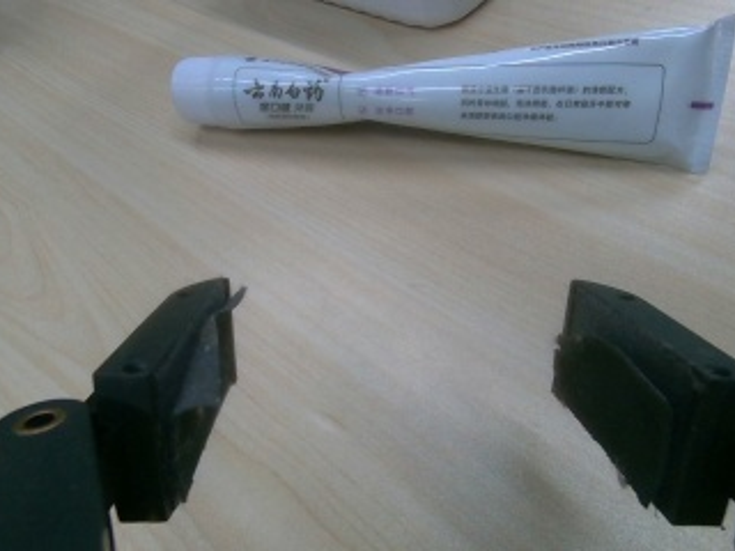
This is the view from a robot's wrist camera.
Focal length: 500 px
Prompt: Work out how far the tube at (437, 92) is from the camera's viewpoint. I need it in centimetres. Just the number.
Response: 17.2

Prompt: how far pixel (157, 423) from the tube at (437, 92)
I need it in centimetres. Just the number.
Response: 14.5

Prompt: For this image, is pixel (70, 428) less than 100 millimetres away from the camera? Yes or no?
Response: yes

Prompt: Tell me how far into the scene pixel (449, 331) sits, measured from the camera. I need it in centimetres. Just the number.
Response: 14.9

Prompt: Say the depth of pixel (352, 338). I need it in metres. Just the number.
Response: 0.151

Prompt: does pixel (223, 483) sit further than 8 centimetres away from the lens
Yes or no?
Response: yes

